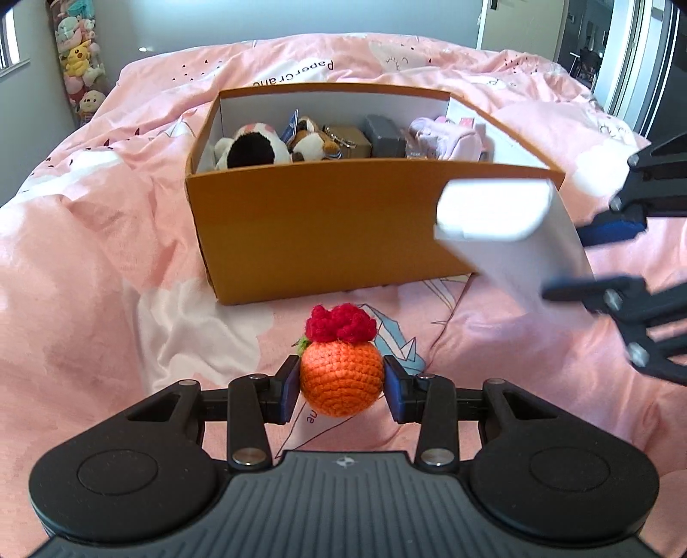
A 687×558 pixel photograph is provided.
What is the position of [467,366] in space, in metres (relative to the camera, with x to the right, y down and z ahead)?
(0.097, 0.063, 0.234)

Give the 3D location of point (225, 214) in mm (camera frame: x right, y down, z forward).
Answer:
(-71, -43, 178)

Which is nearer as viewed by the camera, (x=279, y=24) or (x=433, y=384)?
(x=433, y=384)

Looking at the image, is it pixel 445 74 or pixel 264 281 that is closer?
pixel 264 281

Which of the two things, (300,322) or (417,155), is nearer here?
(300,322)

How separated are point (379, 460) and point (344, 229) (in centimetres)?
16.7

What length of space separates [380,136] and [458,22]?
79.36 inches

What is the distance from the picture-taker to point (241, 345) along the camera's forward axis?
0.711 ft

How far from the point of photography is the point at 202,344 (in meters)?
0.217

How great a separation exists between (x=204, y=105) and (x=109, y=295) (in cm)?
47.7

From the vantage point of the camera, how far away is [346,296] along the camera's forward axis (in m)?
0.258

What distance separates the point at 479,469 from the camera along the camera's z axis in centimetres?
5.3

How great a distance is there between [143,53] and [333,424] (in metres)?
2.144

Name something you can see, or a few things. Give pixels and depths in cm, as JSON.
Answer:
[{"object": "black-and-white plush", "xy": [251, 150], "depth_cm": 23.3}, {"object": "orange cardboard box", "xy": [318, 232], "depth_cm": 20.7}, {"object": "pink bedspread", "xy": [107, 258], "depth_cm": 20.0}, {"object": "pink pouch", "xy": [442, 137], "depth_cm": 31.1}, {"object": "brown plush", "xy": [314, 142], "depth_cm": 28.9}, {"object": "white box", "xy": [511, 232], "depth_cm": 11.5}]

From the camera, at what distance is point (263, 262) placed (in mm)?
215

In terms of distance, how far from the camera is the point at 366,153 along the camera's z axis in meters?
0.332

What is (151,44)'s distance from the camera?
3.931 ft

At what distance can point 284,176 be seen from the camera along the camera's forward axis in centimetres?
17.0
